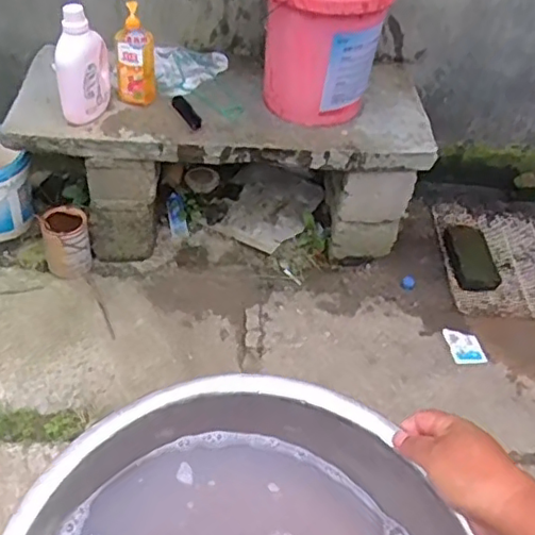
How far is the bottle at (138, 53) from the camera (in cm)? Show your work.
Edges: (132, 0), (137, 105)
Physical size ~ 26.9 cm
Size in pixels = sqrt((137 - 132)**2 + (105 - 0)**2) = 105 px
Focal length ~ 640 px
Distance from the camera = focal length * physical size / size in pixels = 640 * 26.9 / 105 = 164.0 cm
